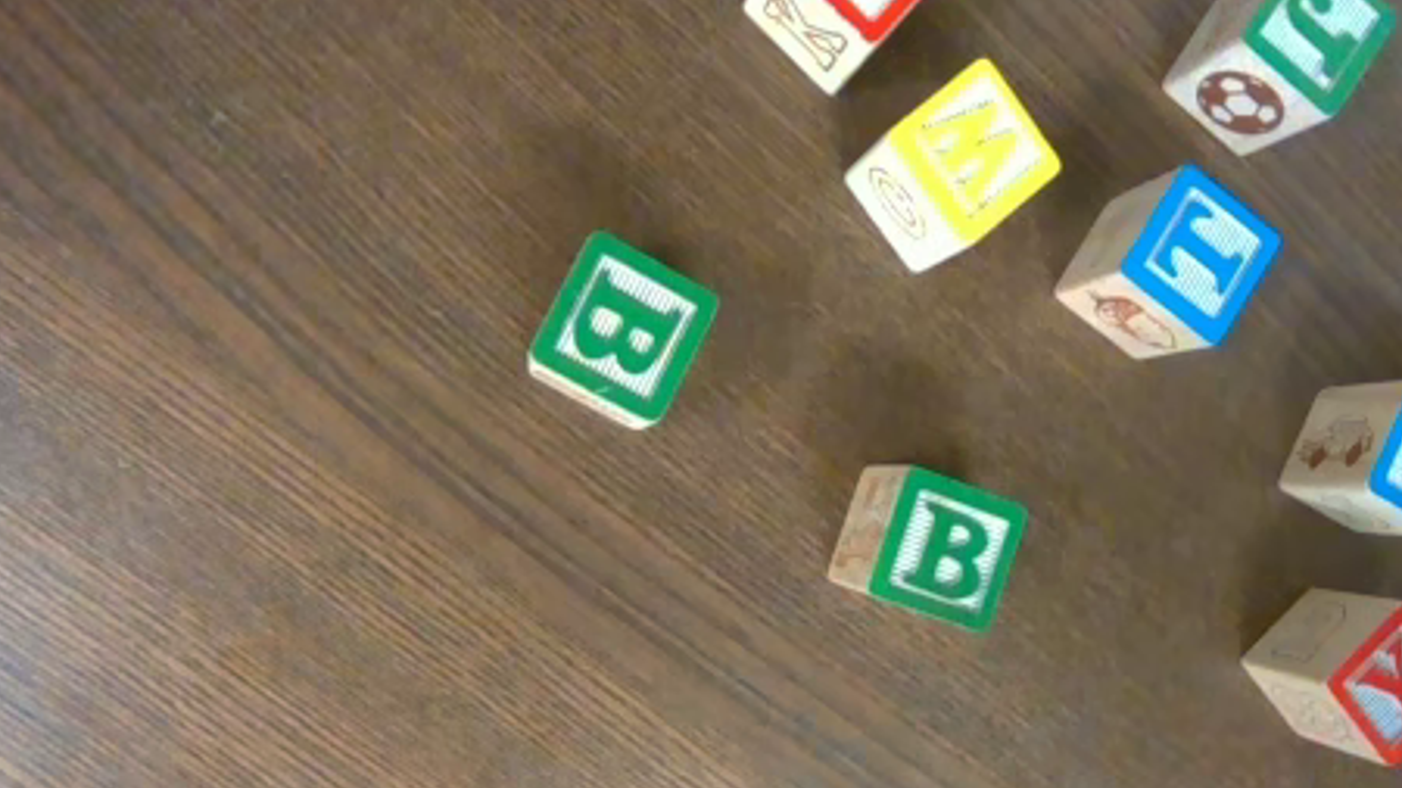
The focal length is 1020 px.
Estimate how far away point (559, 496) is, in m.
0.23
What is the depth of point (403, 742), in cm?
23.2
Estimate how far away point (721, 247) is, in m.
0.24
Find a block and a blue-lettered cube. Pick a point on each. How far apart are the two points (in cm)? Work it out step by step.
Block: at (961, 163), depth ≈ 21.6 cm
Blue-lettered cube: at (1176, 256), depth ≈ 22.5 cm
Gap in the image plane ≈ 5.3 cm
Depth gap = 22.5 − 21.6 = 0.9 cm
Straight-line distance = √(gap in the image plane² + depth gap²) = √(5.3² + 0.9²) = 5.4 cm
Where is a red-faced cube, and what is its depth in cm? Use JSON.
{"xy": [1350, 664], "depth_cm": 24.1}
